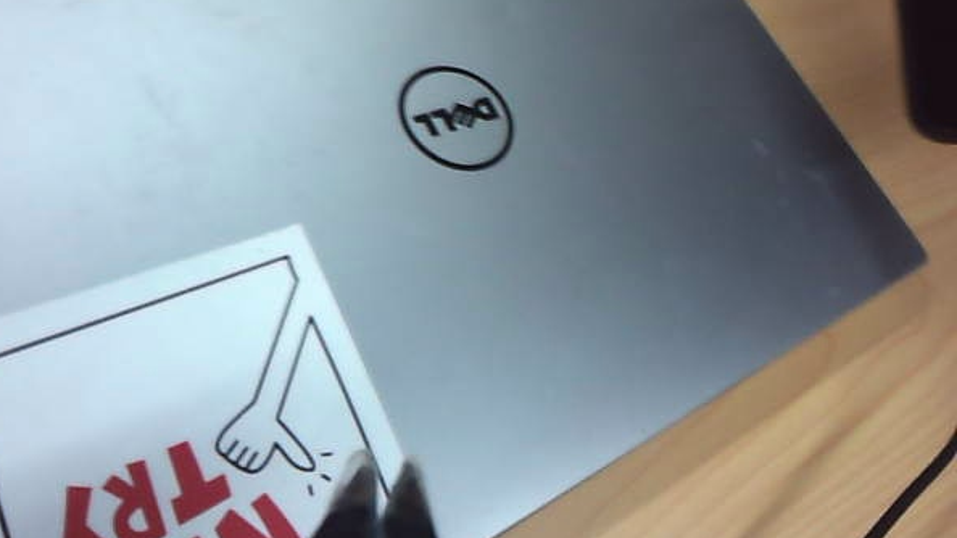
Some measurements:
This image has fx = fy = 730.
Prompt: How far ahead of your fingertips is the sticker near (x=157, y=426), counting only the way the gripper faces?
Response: Depth-wise, along the approach, the sticker near (x=157, y=426) lies in front of the fingers by 5.7 cm.

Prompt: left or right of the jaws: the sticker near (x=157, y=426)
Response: The sticker near (x=157, y=426) is positioned to the gripper's left.

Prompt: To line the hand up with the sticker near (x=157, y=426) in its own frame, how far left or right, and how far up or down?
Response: In the tool frame, pointing the fingers straight at the sticker near (x=157, y=426) calls for a shift of 6.0 cm left and 4.8 cm down.

